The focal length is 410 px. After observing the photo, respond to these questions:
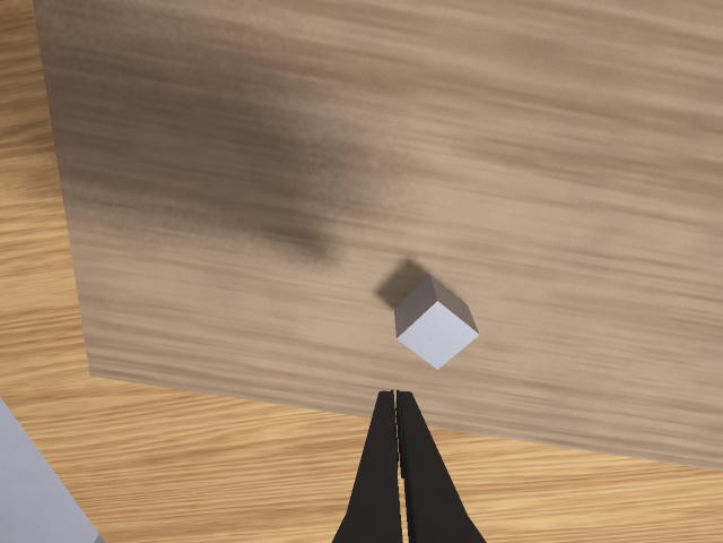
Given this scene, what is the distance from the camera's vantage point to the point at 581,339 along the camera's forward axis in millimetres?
195

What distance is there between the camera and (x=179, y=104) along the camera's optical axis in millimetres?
155

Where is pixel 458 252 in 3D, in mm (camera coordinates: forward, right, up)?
(177, 42, 8)

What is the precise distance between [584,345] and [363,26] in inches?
6.71

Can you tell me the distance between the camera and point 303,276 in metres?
0.185

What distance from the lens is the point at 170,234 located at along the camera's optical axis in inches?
7.01

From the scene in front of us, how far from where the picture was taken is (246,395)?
0.216 metres

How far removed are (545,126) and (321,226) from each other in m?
0.096

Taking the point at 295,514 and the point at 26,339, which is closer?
the point at 26,339

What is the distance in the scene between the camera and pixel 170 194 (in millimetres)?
170

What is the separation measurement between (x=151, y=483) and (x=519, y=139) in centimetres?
28.0

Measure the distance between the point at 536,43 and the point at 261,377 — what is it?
18.8 cm

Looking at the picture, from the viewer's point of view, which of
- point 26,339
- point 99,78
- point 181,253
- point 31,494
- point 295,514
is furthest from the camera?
point 31,494

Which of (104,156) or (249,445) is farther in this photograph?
(249,445)

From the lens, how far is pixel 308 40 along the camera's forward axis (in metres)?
0.144

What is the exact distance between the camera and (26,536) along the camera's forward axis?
135.6cm

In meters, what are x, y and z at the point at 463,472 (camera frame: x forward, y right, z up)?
(0.239, 0.060, -0.118)
